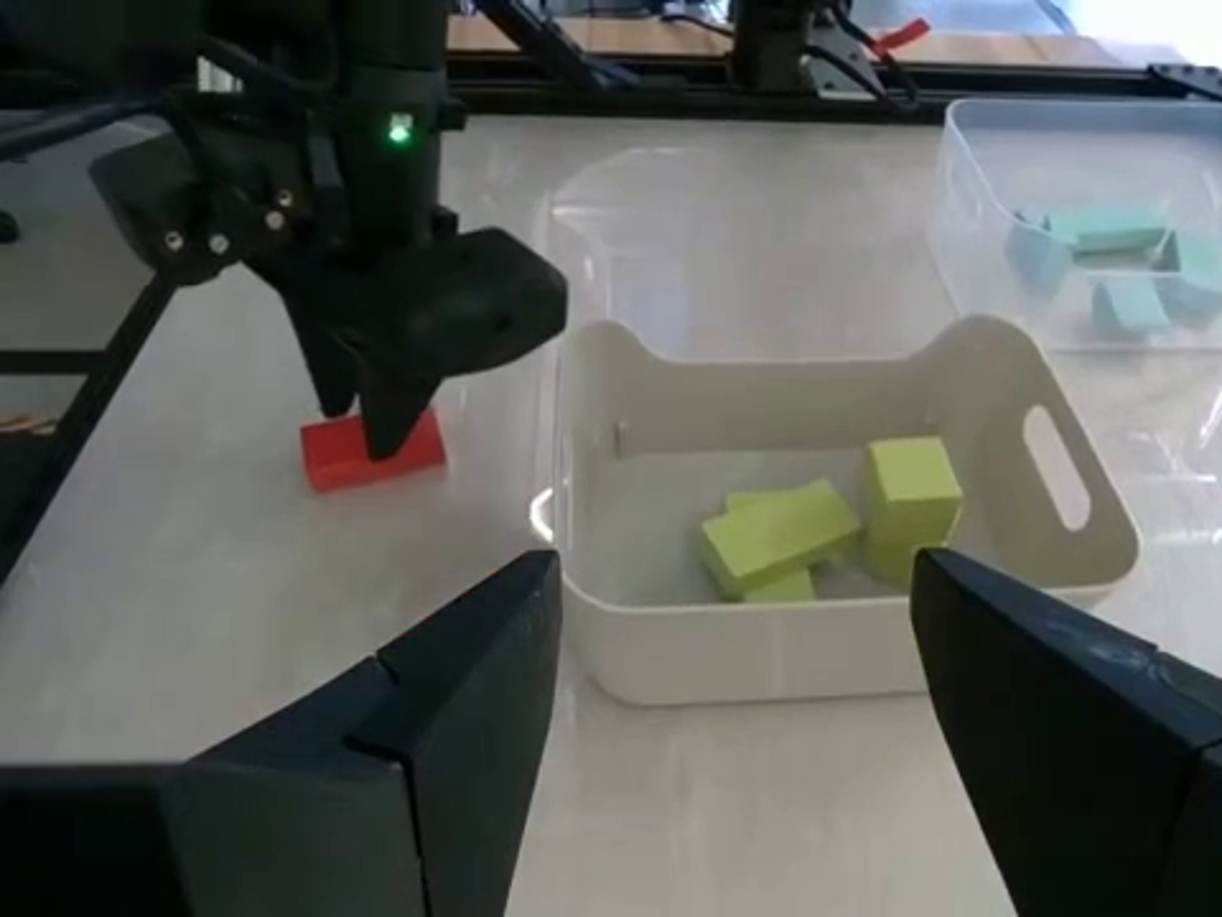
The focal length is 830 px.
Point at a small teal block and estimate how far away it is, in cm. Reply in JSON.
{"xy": [1129, 309], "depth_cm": 43.6}
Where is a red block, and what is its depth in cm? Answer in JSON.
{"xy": [337, 459], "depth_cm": 36.6}
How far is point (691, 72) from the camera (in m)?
0.642
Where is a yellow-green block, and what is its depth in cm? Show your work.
Pixel: (772, 536)
Opposite edges: (707, 566), (848, 507)
Size in pixels = sqrt((848 - 707)**2 + (566 - 507)**2) = 153 px
Physical size ~ 6.4 cm
Depth = focal length * physical size / size in pixels = 830 * 6.4 / 153 = 34.7 cm
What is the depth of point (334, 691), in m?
0.067
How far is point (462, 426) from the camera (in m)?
0.403
